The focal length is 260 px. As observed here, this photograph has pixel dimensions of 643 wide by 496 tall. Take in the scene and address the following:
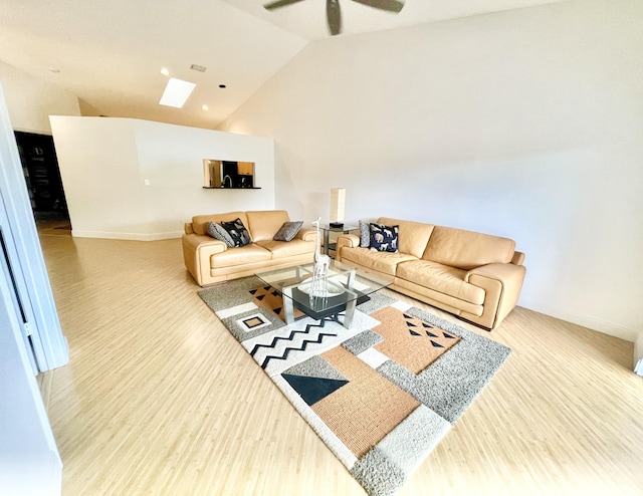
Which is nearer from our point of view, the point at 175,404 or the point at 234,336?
the point at 175,404

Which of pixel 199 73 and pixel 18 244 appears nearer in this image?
pixel 18 244

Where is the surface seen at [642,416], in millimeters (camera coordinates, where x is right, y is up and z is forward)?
(1920, -1006, 1538)

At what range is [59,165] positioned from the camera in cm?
494

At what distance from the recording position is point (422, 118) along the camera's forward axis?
3.36 meters

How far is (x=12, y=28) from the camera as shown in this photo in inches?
151

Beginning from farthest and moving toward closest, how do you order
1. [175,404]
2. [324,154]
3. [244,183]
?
[244,183]
[324,154]
[175,404]

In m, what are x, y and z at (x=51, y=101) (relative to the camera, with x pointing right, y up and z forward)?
(-5.87, 3.18, 5.60)

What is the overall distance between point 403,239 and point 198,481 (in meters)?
3.03

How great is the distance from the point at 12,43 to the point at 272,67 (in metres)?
4.18

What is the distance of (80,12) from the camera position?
352 centimetres

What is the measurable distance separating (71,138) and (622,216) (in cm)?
794

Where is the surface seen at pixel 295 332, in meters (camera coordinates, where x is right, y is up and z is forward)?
(-0.22, -0.73, 2.20)

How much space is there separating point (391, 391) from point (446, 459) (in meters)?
0.43

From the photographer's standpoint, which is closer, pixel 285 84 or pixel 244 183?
pixel 285 84

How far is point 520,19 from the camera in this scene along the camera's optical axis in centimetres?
248

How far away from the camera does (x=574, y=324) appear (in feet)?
8.34

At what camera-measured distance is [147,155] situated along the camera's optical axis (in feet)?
15.8

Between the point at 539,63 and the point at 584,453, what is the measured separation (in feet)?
10.2

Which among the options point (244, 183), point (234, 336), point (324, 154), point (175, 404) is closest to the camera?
point (175, 404)

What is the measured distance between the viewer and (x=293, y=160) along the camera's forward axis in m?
5.46

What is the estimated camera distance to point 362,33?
3744 mm

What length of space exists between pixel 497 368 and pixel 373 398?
3.33ft
